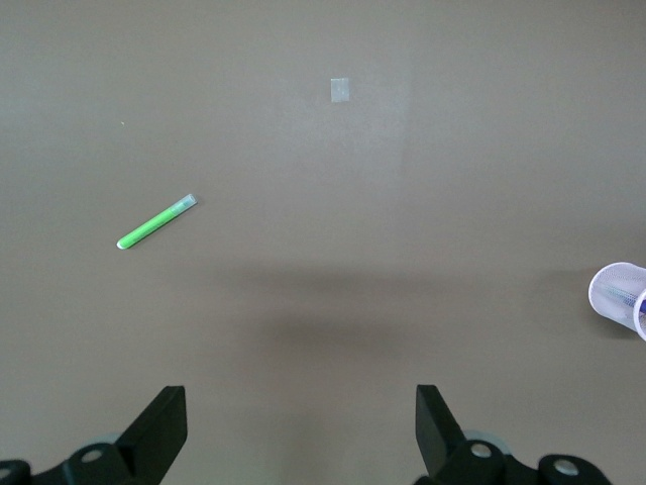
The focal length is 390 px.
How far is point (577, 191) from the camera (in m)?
0.521
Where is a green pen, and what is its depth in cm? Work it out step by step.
Pixel: (156, 223)
Edges: (118, 248), (195, 197)
Size in the image = √((195 - 118)² + (248 - 197)²) = 92 px
True size ≈ 13.5 cm
Distance from the camera = focal length · true size / size in the image = 390 · 13.5 / 92 = 57.2 cm
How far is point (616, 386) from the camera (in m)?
0.559
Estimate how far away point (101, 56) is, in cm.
52.6
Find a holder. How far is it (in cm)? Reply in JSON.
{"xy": [621, 296], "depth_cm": 49.4}
